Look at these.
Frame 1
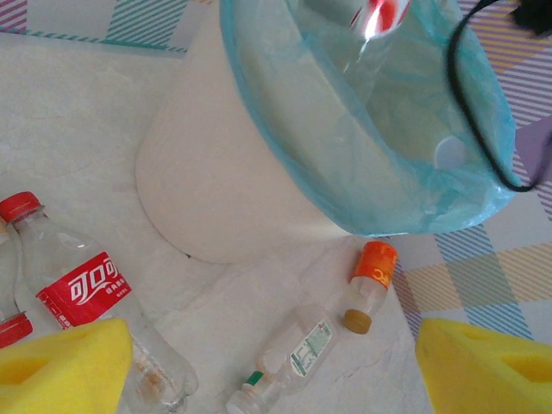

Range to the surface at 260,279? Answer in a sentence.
The depth at the surface at 260,279 is 46.4 cm.
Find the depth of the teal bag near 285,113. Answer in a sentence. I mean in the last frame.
The distance between the camera and the teal bag near 285,113 comes out to 17.9 cm.
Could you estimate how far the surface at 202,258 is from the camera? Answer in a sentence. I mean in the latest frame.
The surface at 202,258 has a depth from the camera of 40.9 cm.
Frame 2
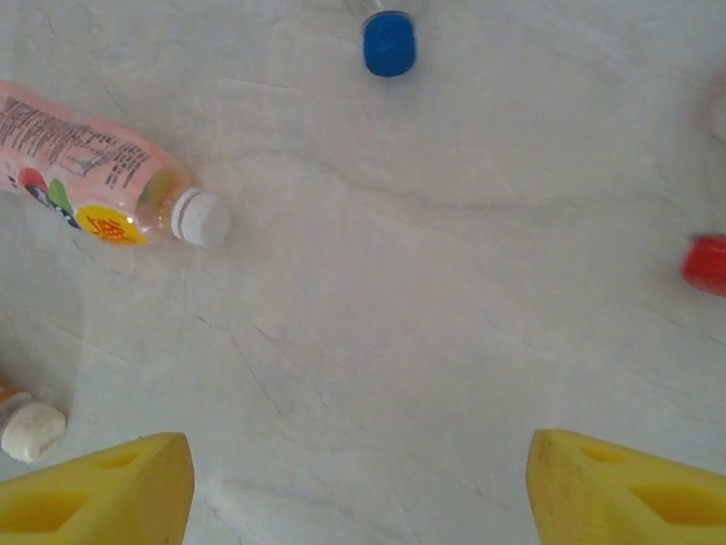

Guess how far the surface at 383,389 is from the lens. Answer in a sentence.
The range from the camera to the surface at 383,389 is 28.2 cm.
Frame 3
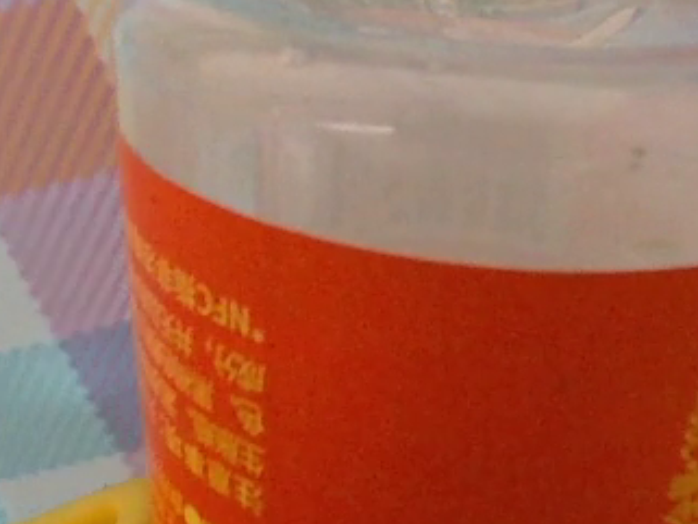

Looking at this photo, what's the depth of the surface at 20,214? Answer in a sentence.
Relative to the camera, the surface at 20,214 sits at a depth of 44.7 cm.
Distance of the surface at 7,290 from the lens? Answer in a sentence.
The estimated depth of the surface at 7,290 from the camera is 47.1 cm.
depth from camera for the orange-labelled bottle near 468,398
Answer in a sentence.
The range from the camera to the orange-labelled bottle near 468,398 is 5.1 cm.
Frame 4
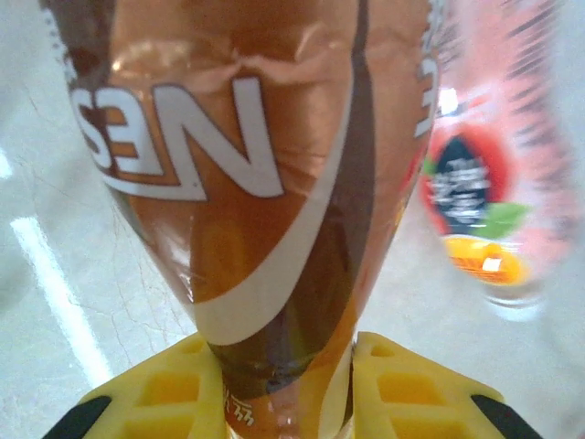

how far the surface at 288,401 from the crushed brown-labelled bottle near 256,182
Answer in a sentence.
In the real scene, the surface at 288,401 and the crushed brown-labelled bottle near 256,182 are separated by 4.3 cm, point to point.
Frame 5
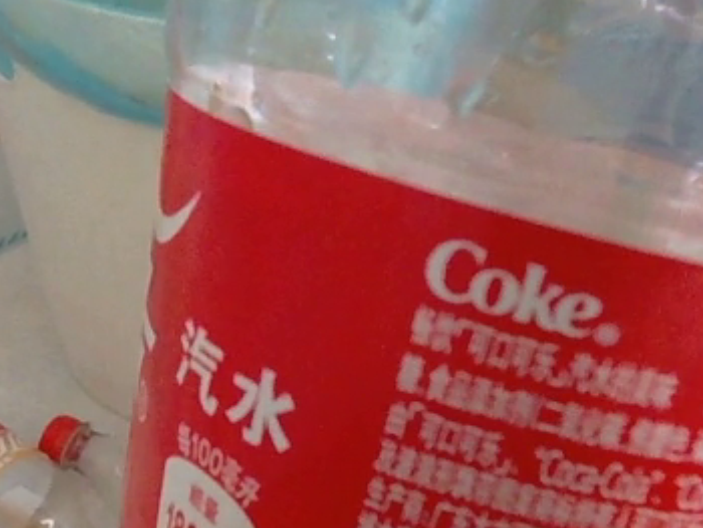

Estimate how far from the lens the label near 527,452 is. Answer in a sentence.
The picture puts the label near 527,452 at a depth of 4.6 cm.
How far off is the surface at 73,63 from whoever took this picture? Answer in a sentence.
The range from the camera to the surface at 73,63 is 33.4 cm.
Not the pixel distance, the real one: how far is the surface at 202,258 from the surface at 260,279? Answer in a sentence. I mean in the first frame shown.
The surface at 260,279 lies at a distance from the surface at 202,258 of about 9.6 cm.
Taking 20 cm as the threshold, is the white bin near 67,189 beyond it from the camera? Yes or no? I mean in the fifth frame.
Yes
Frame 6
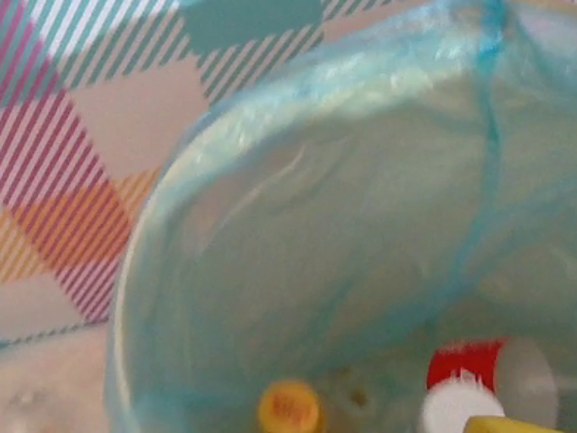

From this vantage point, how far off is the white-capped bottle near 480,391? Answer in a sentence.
The white-capped bottle near 480,391 is at a depth of 24.2 cm.
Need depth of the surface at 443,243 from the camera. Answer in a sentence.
The z-distance from the camera to the surface at 443,243 is 35.9 cm.
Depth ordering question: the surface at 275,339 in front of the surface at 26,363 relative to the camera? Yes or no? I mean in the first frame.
No
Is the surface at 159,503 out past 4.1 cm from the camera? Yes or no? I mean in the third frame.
Yes
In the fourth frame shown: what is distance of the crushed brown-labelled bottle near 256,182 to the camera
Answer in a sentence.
The picture puts the crushed brown-labelled bottle near 256,182 at a depth of 5.0 cm.
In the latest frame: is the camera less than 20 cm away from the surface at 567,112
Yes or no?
No
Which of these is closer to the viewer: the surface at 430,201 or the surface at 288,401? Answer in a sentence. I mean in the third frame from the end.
Of the surface at 430,201 and the surface at 288,401, the one in front from the camera's view is the surface at 288,401.
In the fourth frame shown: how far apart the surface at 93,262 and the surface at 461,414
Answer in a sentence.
The estimated distance from the surface at 461,414 to the surface at 93,262 is 15.4 cm.
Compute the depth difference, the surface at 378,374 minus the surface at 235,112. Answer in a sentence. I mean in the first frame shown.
The depth gap between the surface at 235,112 and the farther surface at 378,374 is 33.5 cm.
